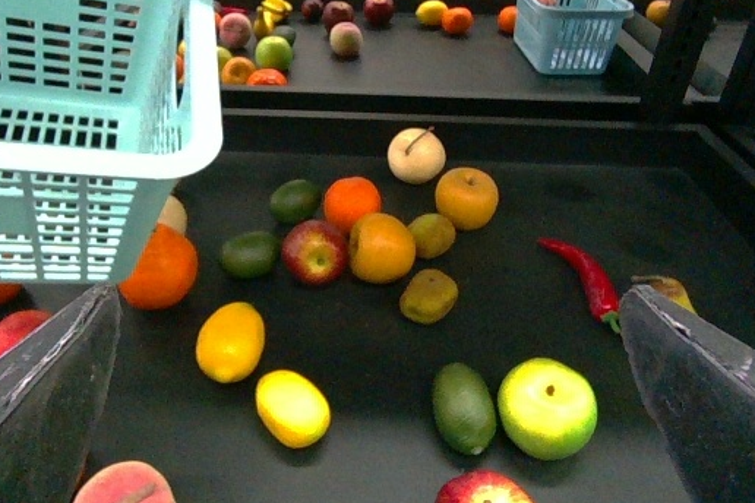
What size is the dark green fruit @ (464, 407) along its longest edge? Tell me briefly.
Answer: The real-world length of the dark green fruit @ (464, 407) comes to approximately 8cm.
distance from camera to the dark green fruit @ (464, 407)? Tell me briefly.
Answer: The dark green fruit @ (464, 407) appears at a camera distance of 52cm.
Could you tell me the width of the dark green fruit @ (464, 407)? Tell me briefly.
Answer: Width-wise, the dark green fruit @ (464, 407) comes in at 6cm.
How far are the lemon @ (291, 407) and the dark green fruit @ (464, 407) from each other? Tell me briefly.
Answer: The actual distance between the lemon @ (291, 407) and the dark green fruit @ (464, 407) is close to 16cm.
